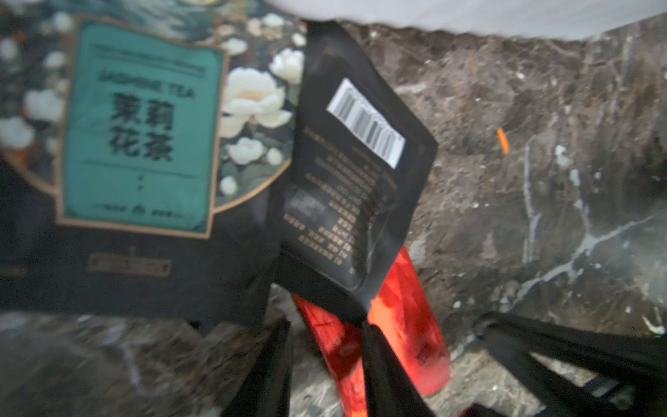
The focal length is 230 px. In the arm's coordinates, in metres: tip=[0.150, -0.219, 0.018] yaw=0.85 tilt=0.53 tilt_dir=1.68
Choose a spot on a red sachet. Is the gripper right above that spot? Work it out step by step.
Red sachet: pixel (403, 325)
Where the gripper would land: (328, 334)
Error right in the image ≈ 0.030 m
Error up in the image ≈ 0.002 m
Image right, in the arm's axes = (cos(yaw), sin(yaw)) = (cos(0.85), sin(0.85)) = (0.660, 0.751)
Image up, in the arm's axes = (-sin(yaw), cos(yaw)) = (-0.751, 0.660)
Move = error right * image right + error up * image up = 0.030 * (0.660, 0.751) + 0.002 * (-0.751, 0.660) = (0.018, 0.024) m
New position = tip + move = (0.150, -0.219) + (0.018, 0.024) = (0.168, -0.195) m
Distance to move = sqrt(0.018^2 + 0.024^2) = 0.030 m
Lined up (within 0.02 m)? 0.030 >= 0.02, so no
